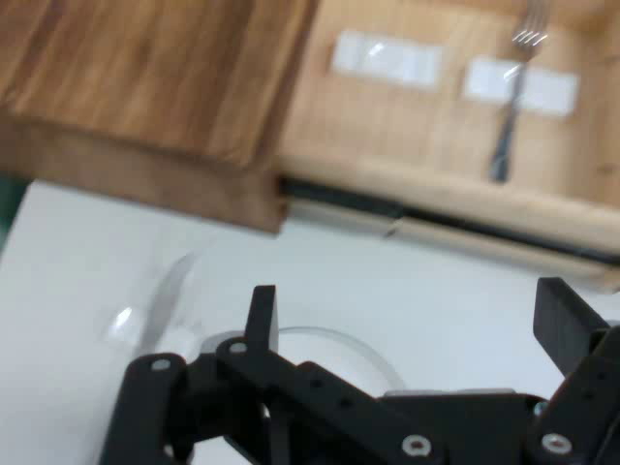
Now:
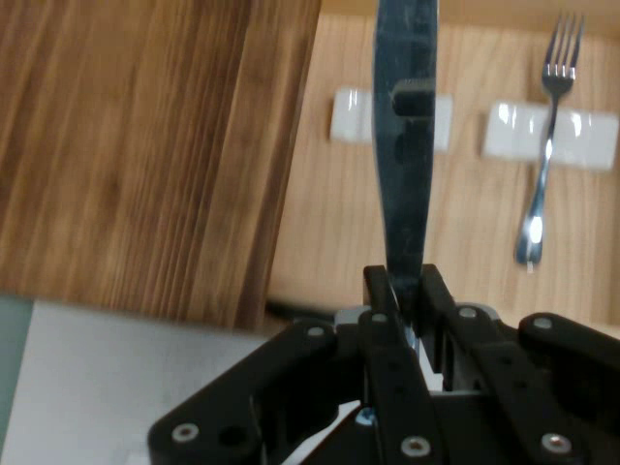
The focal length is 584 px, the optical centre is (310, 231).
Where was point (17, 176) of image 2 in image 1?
[57, 29]
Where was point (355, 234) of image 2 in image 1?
[346, 150]
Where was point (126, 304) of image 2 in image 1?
[147, 138]
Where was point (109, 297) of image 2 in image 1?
[132, 131]
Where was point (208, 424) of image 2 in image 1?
on the gripper
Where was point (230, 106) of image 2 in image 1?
out of view
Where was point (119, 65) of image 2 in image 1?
out of view
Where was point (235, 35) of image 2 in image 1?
out of view
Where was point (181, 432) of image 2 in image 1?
on the gripper
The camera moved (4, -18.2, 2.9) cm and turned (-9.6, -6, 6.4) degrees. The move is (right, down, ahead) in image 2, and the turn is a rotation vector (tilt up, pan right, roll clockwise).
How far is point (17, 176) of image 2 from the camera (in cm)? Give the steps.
Match in image 1: (57, 29)
Lens distortion: small
Corrected for the turn = (57, 29) rotated by (9.6, 6, -6.4) degrees = (85, -49)
Disparity in y = -49 − 176 = -225 px
Pixels from centre = -49 − 231 = -280 px
Depth = (focal length × move down − pixels from centre × move ahead) ÷ disparity = (584 × (-18.2) − (-280) × 2.9) ÷ (-225) = (-10628.8 − (-812)) ÷ (-225) = -9816.8 ÷ (-225) = 43.6 cm
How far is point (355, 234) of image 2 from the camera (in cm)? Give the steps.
Match in image 1: (346, 150)
Lens distortion: small
Corrected for the turn = (346, 150) rotated by (9.6, 6, -6.4) degrees = (395, 38)
Disparity in y = 38 − 234 = -196 px
Pixels from centre = 38 − 231 = -193 px
Depth = (focal length × move down − pixels from centre × move ahead) ÷ disparity = (584 × (-18.2) − (-193) × 2.9) ÷ (-196) = (-10628.8 − (-559.7)) ÷ (-196) = -10069.1 ÷ (-196) = 51.4 cm
